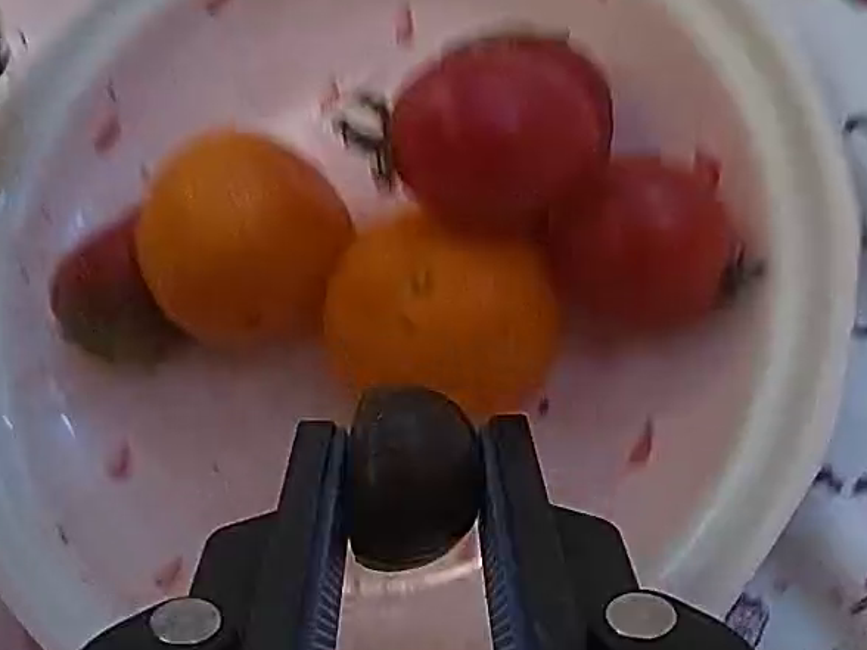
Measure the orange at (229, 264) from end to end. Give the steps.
Real size ≈ 4.2 cm
Edges: (200, 341), (276, 143)
Size in the image = √((276 − 200)² + (341 − 143)²) = 212 px
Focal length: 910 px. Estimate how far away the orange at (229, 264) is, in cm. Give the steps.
Distance from the camera = focal length × real size / size in the image = 910 × 4.2 / 212 = 18.0 cm
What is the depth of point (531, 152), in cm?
14.6
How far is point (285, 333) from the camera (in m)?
0.174
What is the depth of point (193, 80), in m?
0.222
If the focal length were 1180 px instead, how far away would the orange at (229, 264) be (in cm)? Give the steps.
Distance from the camera = focal length × real size / size in the image = 1180 × 4.2 / 212 = 23.4 cm
